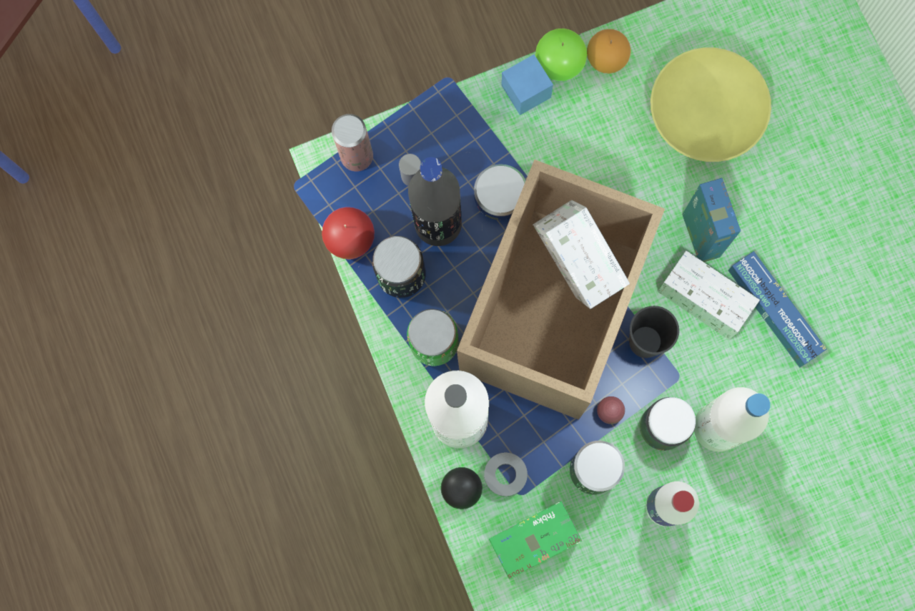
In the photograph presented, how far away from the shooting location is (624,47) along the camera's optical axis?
205.5cm

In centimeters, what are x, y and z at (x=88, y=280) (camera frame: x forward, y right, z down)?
(297.8, -85.5, -5.9)

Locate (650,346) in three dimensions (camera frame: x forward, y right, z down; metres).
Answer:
(2.017, 0.302, 0.064)

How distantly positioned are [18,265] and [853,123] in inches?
74.87

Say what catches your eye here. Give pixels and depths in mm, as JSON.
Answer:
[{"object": "jar", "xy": [433, 337], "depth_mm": 1933}, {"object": "box", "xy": [535, 540], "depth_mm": 1894}]

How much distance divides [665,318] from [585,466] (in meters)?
0.261

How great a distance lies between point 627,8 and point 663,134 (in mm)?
1133

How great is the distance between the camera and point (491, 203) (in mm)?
2034

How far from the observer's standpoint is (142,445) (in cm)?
290.2

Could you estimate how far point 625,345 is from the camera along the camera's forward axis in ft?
6.634

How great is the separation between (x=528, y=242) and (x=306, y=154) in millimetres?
390

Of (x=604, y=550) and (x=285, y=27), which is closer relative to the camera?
(x=604, y=550)

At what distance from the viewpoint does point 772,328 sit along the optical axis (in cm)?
201.5

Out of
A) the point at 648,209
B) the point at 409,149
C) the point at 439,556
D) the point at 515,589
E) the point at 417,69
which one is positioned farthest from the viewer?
the point at 417,69

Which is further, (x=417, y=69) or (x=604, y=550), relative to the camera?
(x=417, y=69)

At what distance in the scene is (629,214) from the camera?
188.0 cm

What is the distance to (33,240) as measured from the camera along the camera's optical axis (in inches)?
118.06

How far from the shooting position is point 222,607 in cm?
283.0
